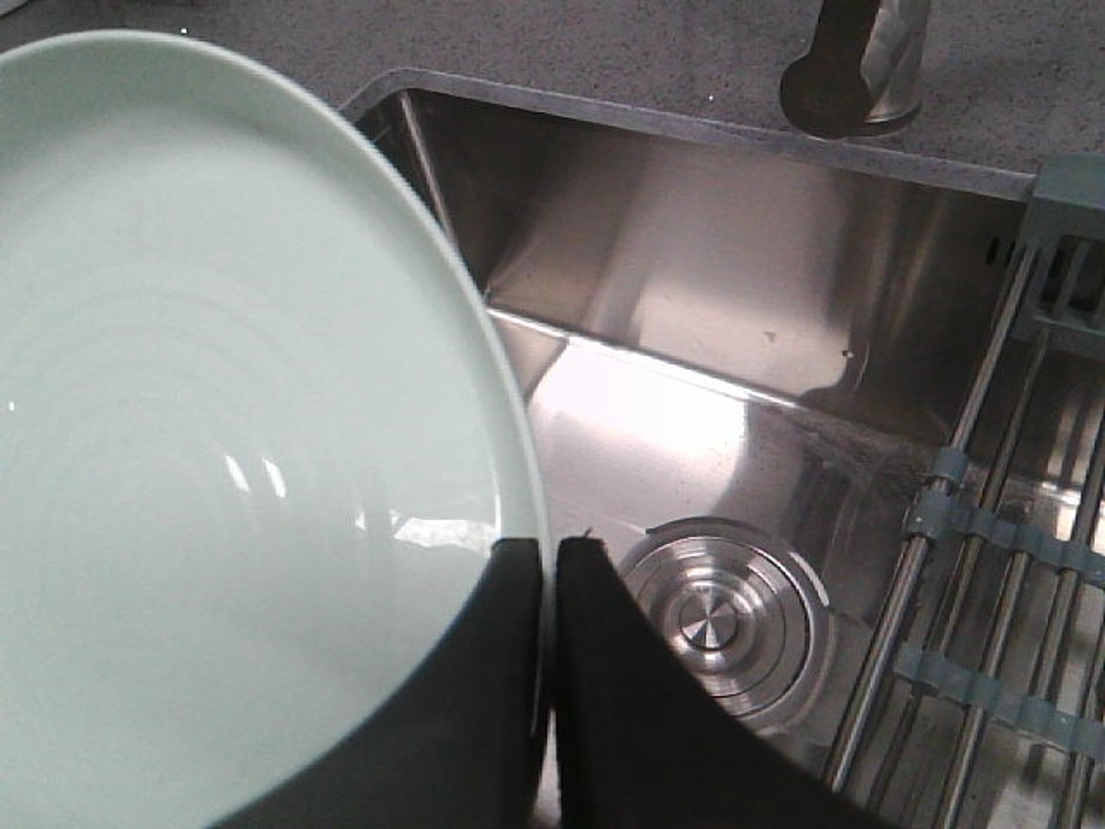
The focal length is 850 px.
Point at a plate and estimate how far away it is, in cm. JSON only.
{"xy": [227, 449], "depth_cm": 16.0}
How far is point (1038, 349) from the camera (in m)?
0.414
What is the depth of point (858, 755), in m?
0.259
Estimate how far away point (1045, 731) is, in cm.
30.0
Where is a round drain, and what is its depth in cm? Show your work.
Pixel: (719, 615)
Edge pixels: (665, 524), (819, 697)
Size in the image = sqrt((819 - 665)**2 + (697 - 524)**2) = 232 px
True size ~ 13.4 cm
Depth = focal length * true size / size in the image = 850 * 13.4 / 232 = 49.1 cm
